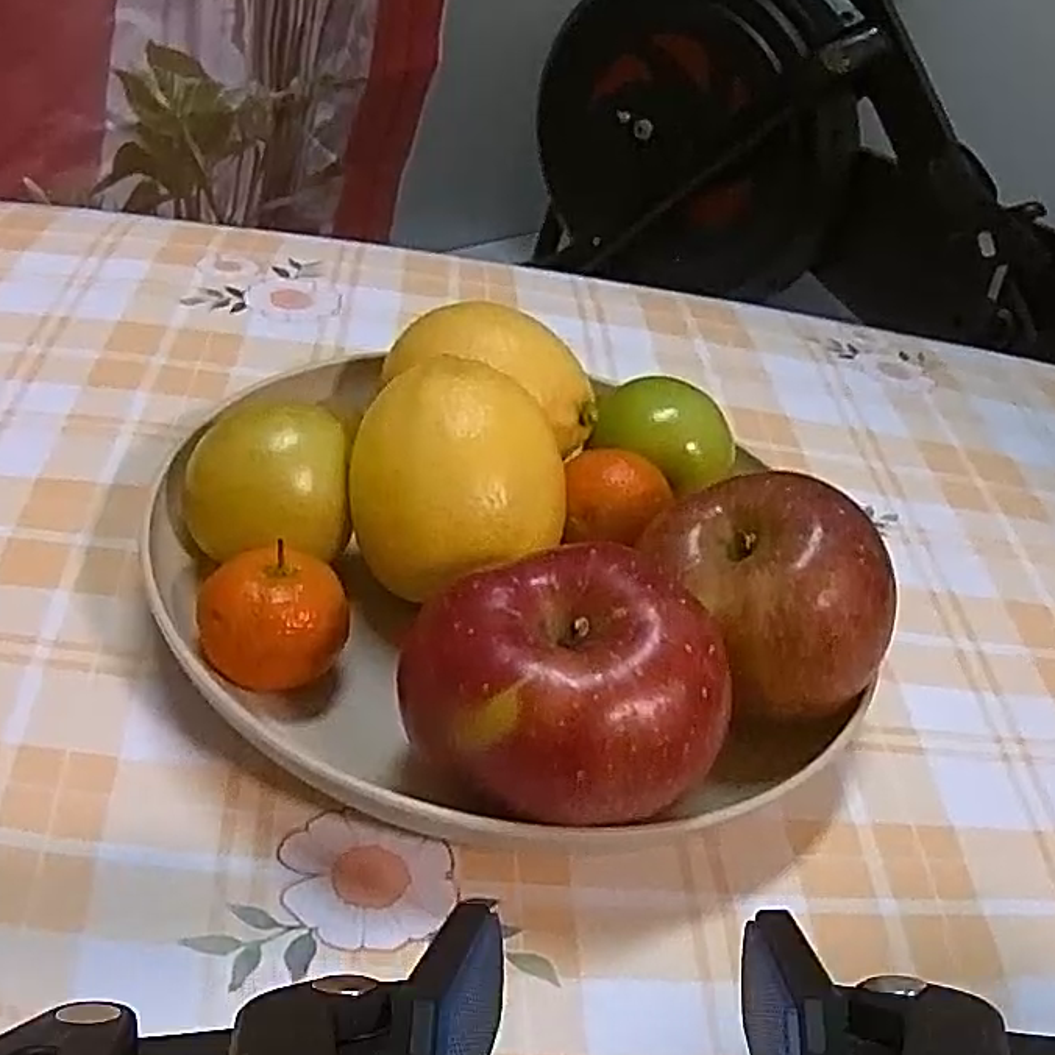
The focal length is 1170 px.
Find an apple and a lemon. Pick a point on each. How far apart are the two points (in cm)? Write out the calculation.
Apple: at (567, 676), depth ≈ 22.3 cm
Lemon: at (454, 478), depth ≈ 27.3 cm
Gap in the image plane ≈ 5.5 cm
Depth gap = 27.3 - 22.3 = 5.0 cm
Total distance = √(gap in the image plane² + depth gap²) = √(5.5² + 5.0²) = 7.4 cm
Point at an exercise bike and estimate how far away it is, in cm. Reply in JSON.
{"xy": [706, 85], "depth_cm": 129.1}
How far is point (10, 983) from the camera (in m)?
0.202
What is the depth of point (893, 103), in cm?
118.5
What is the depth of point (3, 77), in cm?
61.7
